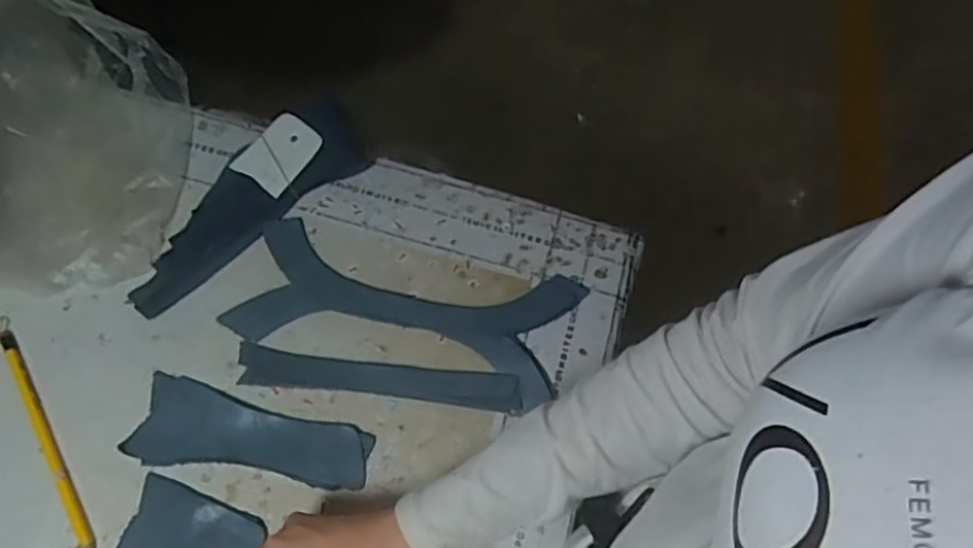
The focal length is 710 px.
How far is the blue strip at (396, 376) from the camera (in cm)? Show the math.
Edges: (240, 362), (519, 394)
Physical size ≈ 20.3 cm
Apparent size = √((519 − 240)² + (394 − 362)²) = 281 px
Distance from the camera = focal length × physical size / apparent size = 710 × 20.3 / 281 = 51.3 cm
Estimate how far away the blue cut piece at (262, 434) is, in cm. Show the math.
Edges: (142, 421), (366, 480)
Physical size ≈ 15.8 cm
Apparent size = √((366 − 142)² + (480 − 421)²) = 232 px
Distance from the camera = focal length × physical size / apparent size = 710 × 15.8 / 232 = 48.4 cm
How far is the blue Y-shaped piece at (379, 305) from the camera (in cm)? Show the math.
Edges: (216, 318), (552, 390)
Physical size ≈ 26.0 cm
Apparent size = √((552 − 216)² + (390 − 318)²) = 344 px
Distance from the camera = focal length × physical size / apparent size = 710 × 26.0 / 344 = 53.7 cm
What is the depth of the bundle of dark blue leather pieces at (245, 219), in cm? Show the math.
Edges: (128, 298), (355, 134)
Physical size ≈ 22.1 cm
Apparent size = √((355 − 128)² + (298 − 134)²) = 280 px
Distance from the camera = focal length × physical size / apparent size = 710 × 22.1 / 280 = 56.0 cm
